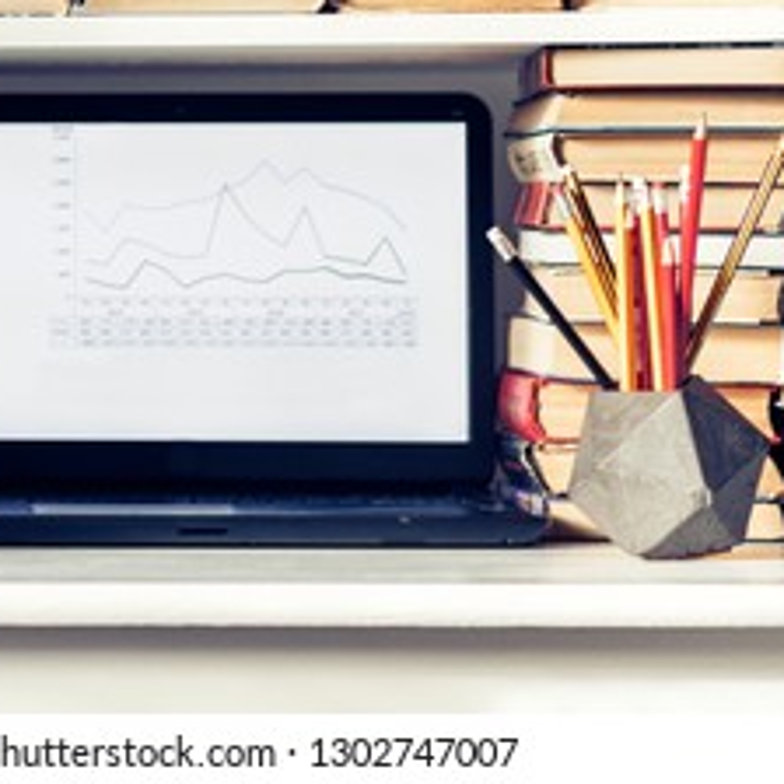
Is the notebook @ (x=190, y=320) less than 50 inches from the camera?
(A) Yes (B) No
B
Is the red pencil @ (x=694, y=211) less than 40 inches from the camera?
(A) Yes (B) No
B
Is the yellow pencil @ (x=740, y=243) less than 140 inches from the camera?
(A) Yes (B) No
A
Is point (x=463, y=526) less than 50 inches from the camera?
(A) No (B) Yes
A
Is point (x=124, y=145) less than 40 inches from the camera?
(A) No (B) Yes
A
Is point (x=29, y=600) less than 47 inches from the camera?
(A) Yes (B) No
B
